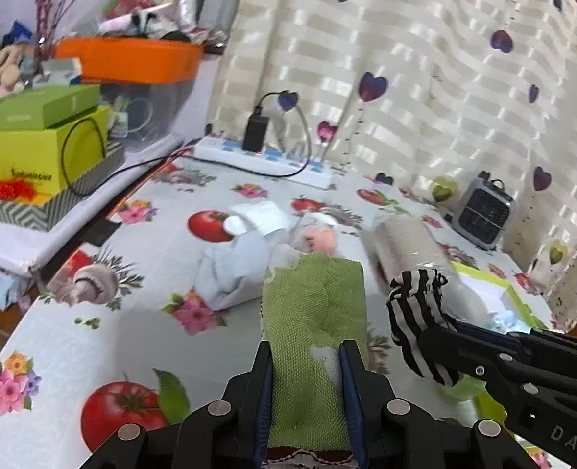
**Does the camera see the point at 214,260 from a shorter distance than the point at 214,18?**
yes

**What's the length of the vector from the point at 186,131 to the point at 88,317?**
54.2 centimetres

**How far away from the viewer does the point at 88,317 sit?**
20.8 centimetres

**What's the depth to the point at 293,166?**
53.5 centimetres

**Need depth of the point at 215,144 from the camera.**
53.5 centimetres

**From where this photo was taken, how far away is the point at 51,204?**
27.4 centimetres

**The point at 186,131 — depth?**
65.0 centimetres

**Can you estimate how far the point at 214,18 is from the point at 293,166?**
38.5 centimetres

